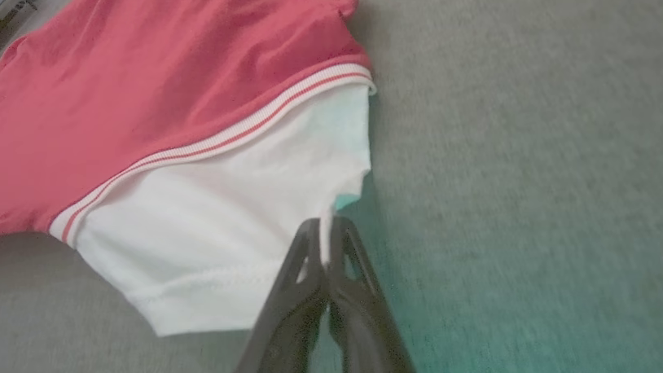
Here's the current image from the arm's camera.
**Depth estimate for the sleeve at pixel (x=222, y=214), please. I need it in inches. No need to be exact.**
6in

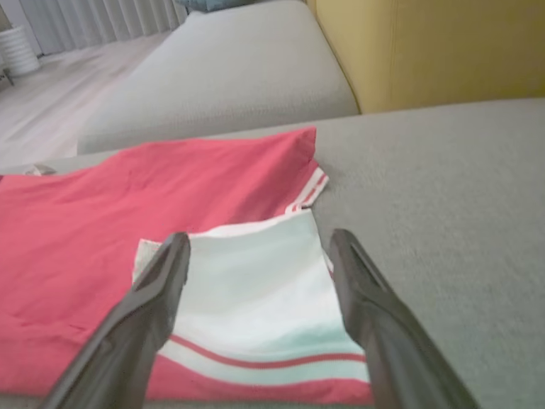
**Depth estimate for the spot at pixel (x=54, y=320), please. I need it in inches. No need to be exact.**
9in

